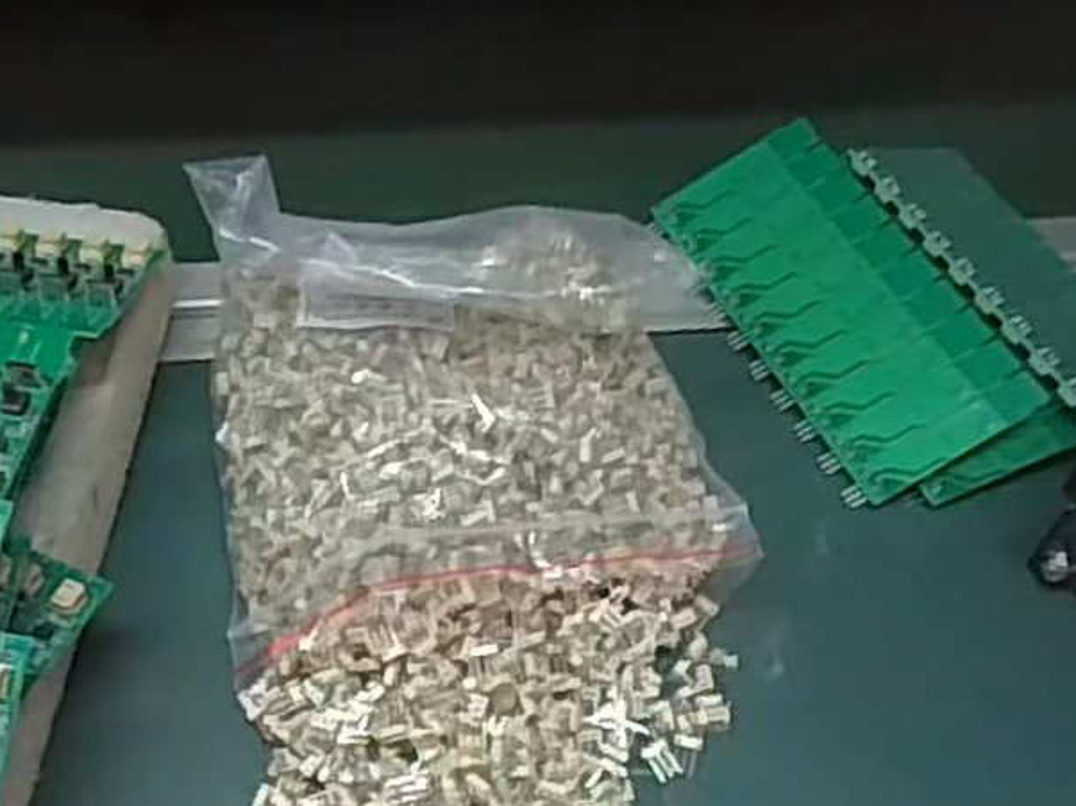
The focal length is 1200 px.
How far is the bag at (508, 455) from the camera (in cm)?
36.7
